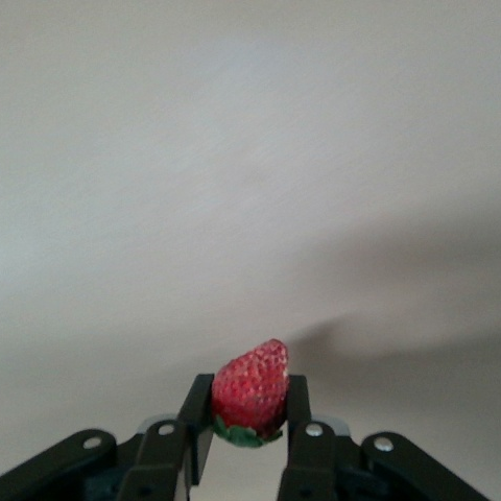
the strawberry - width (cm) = 2.6
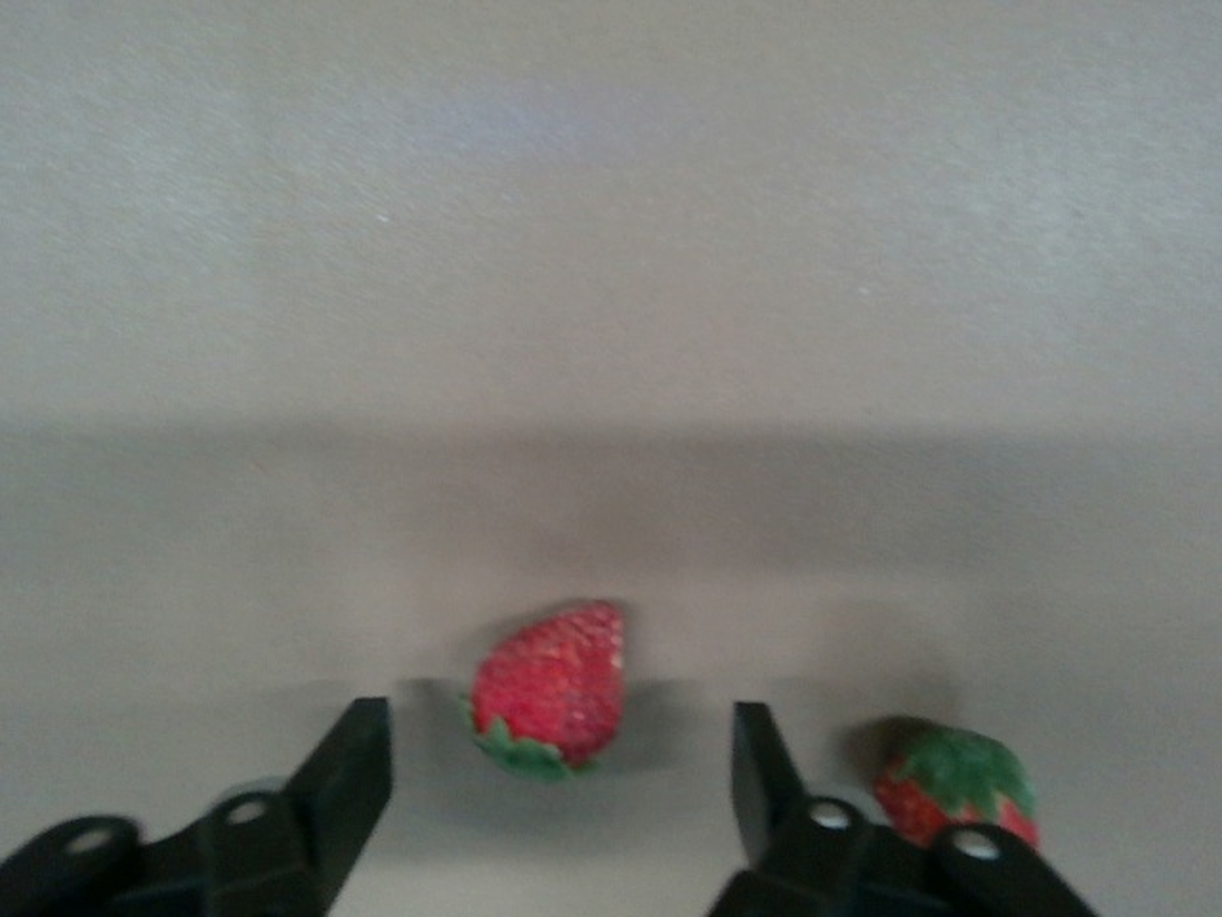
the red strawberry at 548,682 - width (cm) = 3.0
